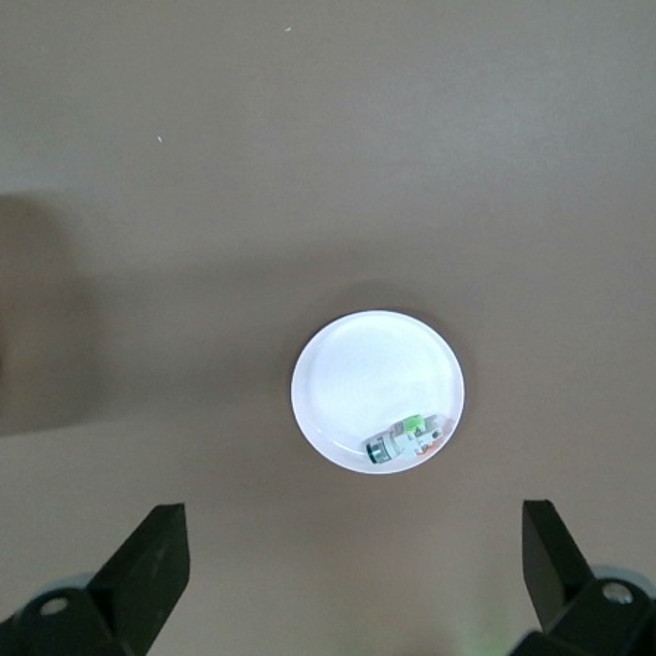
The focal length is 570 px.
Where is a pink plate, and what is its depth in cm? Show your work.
Position in the image: (377, 390)
Endpoints: (291, 392), (464, 392)
Span in the image = 464 − 291 = 173 px
Actual span ≈ 18.5 cm
Depth = focal length × actual span / span in the image = 570 × 18.5 / 173 = 61.0 cm
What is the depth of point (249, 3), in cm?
54.5
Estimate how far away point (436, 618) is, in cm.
68.5
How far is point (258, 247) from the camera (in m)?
0.594
